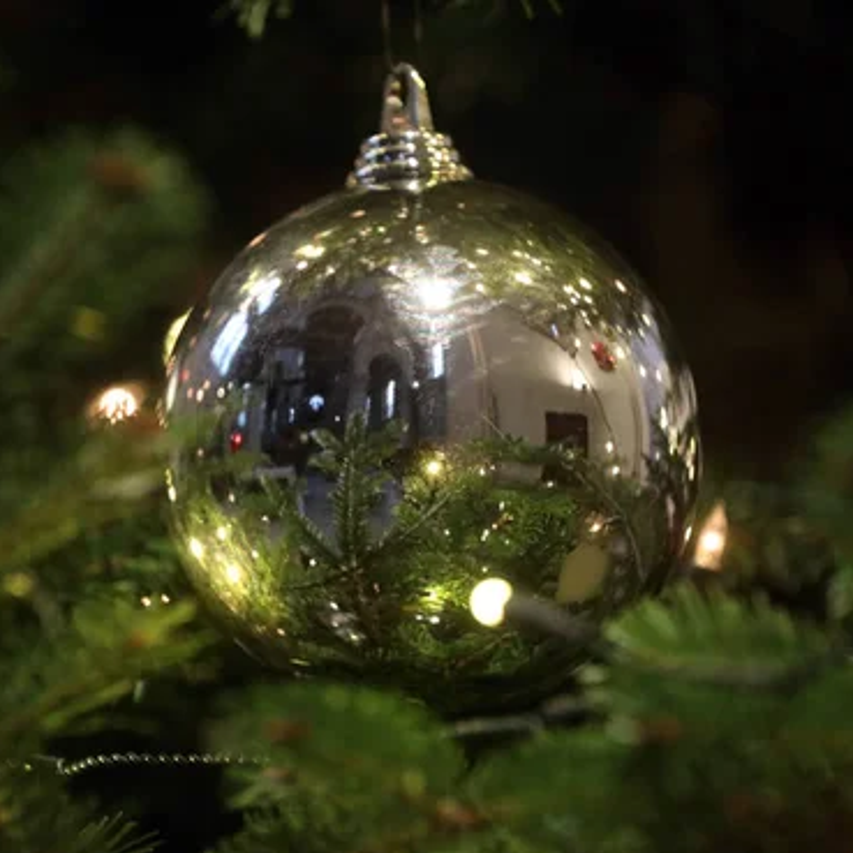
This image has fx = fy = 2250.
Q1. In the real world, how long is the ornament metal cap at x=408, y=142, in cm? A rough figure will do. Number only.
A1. 2

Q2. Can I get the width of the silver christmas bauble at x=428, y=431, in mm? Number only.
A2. 82

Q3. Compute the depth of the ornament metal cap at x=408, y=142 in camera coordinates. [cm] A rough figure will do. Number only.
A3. 32

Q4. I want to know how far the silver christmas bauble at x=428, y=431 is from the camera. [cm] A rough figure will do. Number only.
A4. 29

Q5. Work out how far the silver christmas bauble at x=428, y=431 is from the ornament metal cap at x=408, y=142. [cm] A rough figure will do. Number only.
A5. 5

